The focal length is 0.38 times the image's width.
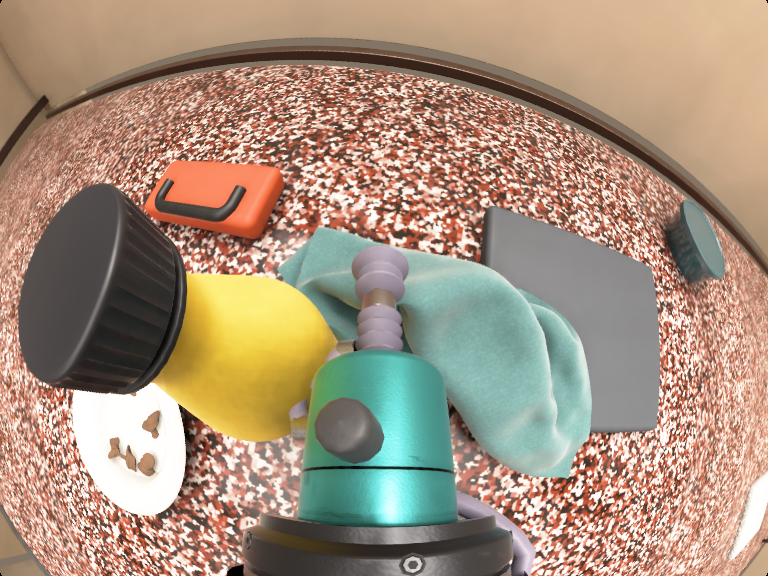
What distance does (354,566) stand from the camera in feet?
0.092

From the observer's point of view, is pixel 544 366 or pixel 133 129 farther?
pixel 133 129

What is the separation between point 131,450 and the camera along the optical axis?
0.486 ft

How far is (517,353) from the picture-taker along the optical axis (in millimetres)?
156

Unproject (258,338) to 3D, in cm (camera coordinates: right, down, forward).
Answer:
(-3.1, 1.2, 6.6)

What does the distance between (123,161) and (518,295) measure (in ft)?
1.624

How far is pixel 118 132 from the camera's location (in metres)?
0.287

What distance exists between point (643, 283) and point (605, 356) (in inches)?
4.32

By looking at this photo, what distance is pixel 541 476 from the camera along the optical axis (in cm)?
16.7

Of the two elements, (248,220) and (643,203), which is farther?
(643,203)

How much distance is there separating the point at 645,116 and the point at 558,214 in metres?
0.498

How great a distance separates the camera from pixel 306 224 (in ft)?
0.759

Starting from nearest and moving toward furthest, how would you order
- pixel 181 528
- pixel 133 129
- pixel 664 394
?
1. pixel 181 528
2. pixel 664 394
3. pixel 133 129

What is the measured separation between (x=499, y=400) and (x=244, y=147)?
1.084ft

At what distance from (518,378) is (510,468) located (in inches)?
3.20

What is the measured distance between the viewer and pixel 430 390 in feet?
0.223

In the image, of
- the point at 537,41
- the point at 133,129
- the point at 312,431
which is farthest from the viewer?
the point at 537,41

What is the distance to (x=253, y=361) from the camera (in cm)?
6.4

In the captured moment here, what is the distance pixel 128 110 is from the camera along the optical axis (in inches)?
12.24

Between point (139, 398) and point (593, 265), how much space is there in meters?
0.415

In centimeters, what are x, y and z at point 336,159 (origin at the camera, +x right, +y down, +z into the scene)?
(-4.6, -12.5, 25.9)

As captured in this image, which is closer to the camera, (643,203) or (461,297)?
(461,297)

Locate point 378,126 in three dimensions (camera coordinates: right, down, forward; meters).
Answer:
(-0.006, -0.175, 0.280)
